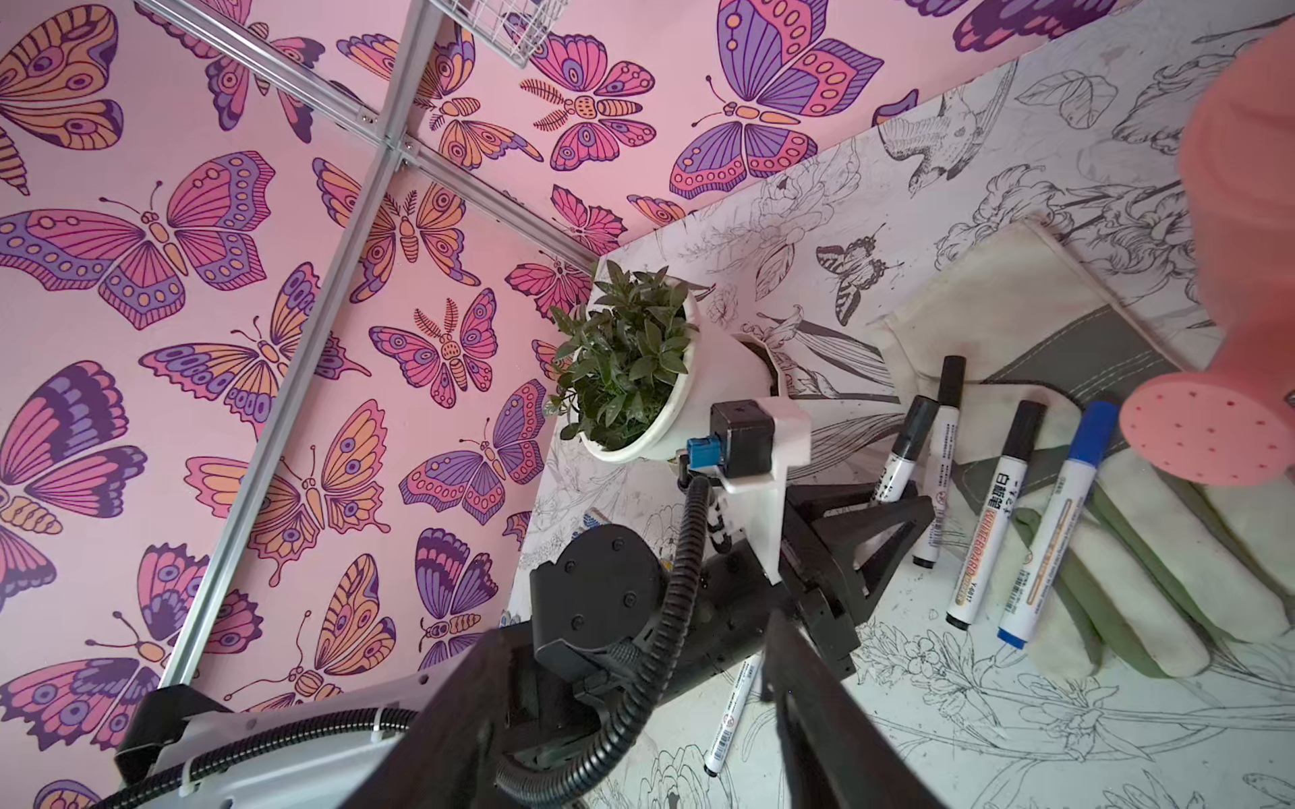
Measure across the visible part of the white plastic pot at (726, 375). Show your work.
True size ≈ 13.8 cm
Edges: (641, 457), (733, 337)
Size in the image = √((733 - 641)² + (457 - 337)²) = 151 px
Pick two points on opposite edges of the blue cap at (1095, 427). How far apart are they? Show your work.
True size ≈ 3.5 cm
Edges: (1082, 462), (1107, 401)
Size in the image = √((1107 - 1082)² + (462 - 401)²) = 66 px
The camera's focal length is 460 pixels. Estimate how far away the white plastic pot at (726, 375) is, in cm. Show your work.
Depth = focal length · true size / size in the image = 460 · 13.8 / 151 = 42.0 cm
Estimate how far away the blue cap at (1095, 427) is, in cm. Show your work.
Depth = focal length · true size / size in the image = 460 · 3.5 / 66 = 24.4 cm
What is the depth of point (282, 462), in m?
0.655
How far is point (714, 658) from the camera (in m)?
0.255
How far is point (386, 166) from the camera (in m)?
0.708
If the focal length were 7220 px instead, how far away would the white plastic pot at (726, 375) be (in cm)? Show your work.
Depth = focal length · true size / size in the image = 7220 · 13.8 / 151 = 659.8 cm
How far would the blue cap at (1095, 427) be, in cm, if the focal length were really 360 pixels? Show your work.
Depth = focal length · true size / size in the image = 360 · 3.5 / 66 = 19.1 cm
